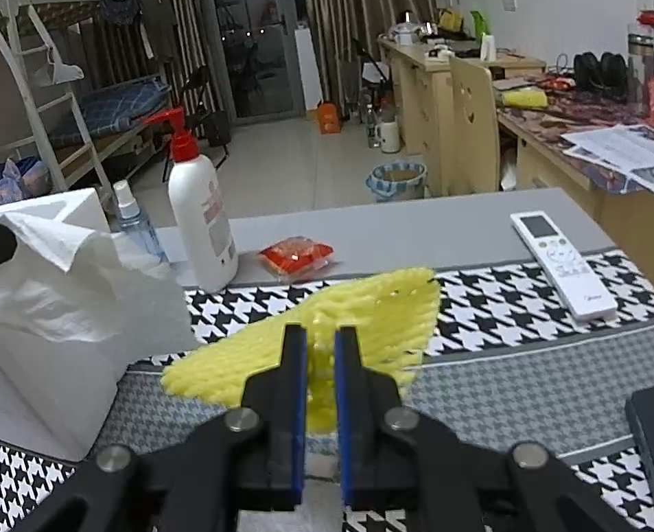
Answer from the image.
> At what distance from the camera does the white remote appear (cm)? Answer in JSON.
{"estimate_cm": 38.1}
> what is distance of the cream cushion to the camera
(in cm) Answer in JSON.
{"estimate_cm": null}
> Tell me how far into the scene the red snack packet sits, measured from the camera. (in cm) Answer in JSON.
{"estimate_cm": 44.9}
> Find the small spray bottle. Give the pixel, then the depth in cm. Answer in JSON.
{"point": [131, 215], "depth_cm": 44.1}
